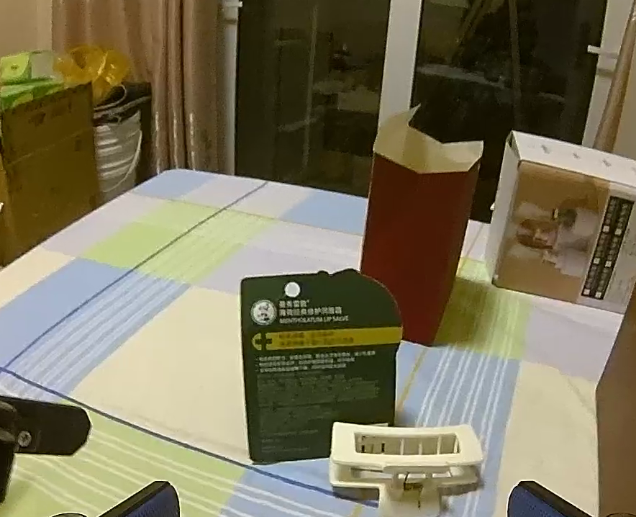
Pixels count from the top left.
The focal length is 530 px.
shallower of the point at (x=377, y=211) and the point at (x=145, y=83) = the point at (x=377, y=211)
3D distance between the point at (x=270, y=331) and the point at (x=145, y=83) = 147 cm
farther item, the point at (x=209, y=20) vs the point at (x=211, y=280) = the point at (x=209, y=20)
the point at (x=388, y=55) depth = 156 cm
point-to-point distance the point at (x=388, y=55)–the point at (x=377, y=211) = 133 cm
